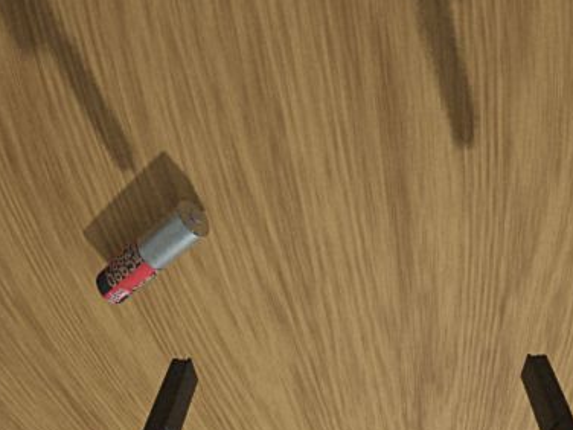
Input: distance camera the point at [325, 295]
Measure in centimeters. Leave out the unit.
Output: 15.9
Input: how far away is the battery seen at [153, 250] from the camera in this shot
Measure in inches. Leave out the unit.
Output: 5.5
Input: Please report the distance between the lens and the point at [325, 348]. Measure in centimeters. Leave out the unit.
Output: 17.3
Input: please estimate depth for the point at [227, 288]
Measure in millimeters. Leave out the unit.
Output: 163
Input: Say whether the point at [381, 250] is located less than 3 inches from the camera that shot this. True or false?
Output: false
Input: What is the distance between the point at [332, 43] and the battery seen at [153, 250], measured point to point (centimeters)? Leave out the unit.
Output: 8.5
